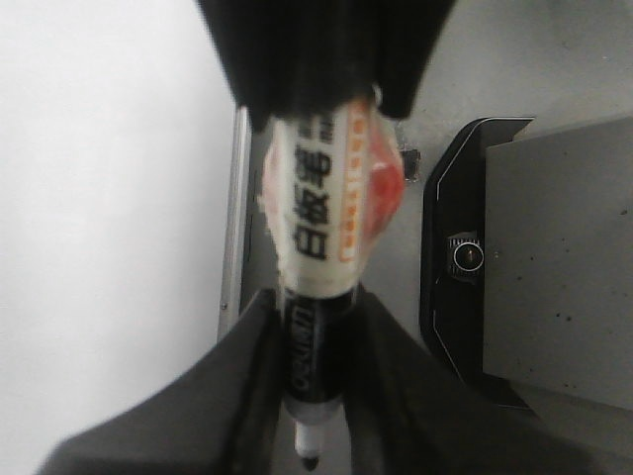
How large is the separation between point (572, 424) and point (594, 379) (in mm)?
253

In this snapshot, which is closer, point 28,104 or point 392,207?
point 392,207

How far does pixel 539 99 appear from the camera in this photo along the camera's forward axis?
3.473 ft

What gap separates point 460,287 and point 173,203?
0.674 m

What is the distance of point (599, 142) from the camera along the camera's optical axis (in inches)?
21.63

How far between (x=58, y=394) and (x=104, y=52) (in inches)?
8.12

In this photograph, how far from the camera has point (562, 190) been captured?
613mm

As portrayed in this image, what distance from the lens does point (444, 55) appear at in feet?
3.563

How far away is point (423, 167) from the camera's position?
105.6 cm

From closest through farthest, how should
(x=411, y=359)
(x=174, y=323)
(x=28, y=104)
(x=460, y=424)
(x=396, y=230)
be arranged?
(x=460, y=424), (x=411, y=359), (x=28, y=104), (x=174, y=323), (x=396, y=230)

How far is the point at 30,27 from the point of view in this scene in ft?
0.893

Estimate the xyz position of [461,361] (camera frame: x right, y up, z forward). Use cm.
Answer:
(26.1, -26.5, 88.3)

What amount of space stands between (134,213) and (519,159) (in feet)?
1.949

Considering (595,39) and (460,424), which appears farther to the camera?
(595,39)

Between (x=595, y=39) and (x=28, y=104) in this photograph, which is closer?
(x=28, y=104)

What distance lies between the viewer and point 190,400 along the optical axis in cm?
7.1

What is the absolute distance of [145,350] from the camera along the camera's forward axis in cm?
32.4

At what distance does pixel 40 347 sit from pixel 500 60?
1061 millimetres

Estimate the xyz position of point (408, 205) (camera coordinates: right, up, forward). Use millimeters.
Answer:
(200, 22, 1057)

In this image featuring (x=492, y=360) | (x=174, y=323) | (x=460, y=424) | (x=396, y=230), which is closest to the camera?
(x=460, y=424)

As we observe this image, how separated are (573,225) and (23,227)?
56.4 centimetres

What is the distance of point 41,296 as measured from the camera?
275 millimetres

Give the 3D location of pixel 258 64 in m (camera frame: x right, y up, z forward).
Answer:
(-0.009, 0.023, 0.075)
